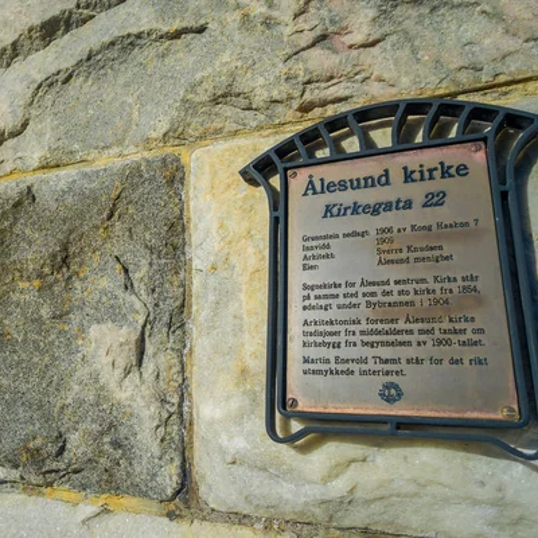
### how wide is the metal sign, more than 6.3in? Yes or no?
Yes

